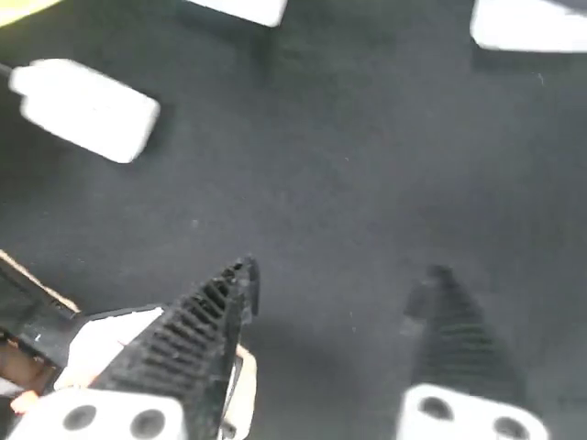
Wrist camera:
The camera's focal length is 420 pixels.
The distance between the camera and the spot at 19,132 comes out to 20.3 centimeters.
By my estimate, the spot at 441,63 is 19.4 centimeters from the camera.
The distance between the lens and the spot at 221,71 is 19.3 centimeters.
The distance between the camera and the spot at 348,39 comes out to 18.9 centimeters.
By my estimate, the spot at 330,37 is 18.9 centimeters from the camera.
